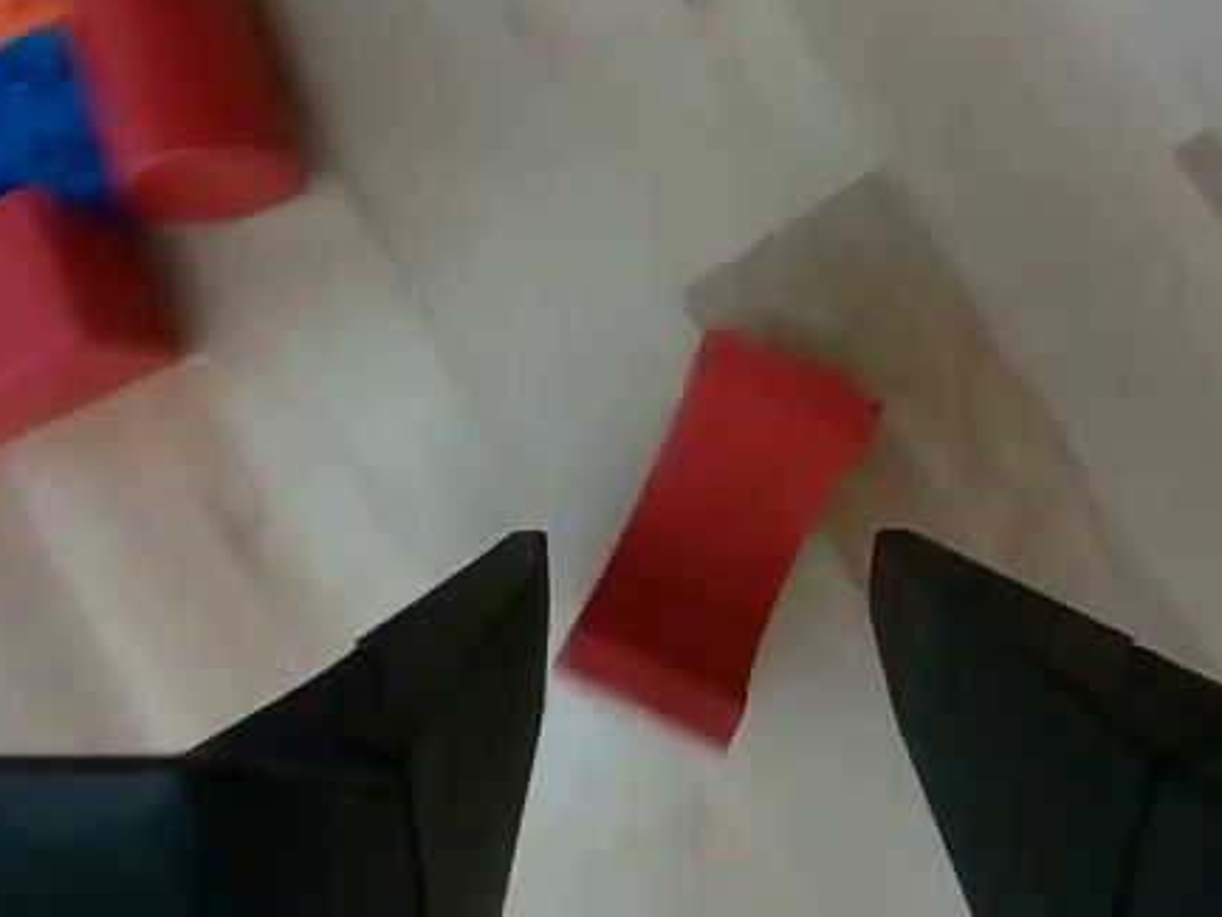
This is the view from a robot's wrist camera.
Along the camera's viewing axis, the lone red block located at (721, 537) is 14.7 cm out.
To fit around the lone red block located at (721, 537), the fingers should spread 2.7 cm.
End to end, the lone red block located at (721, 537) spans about 6.2 cm.
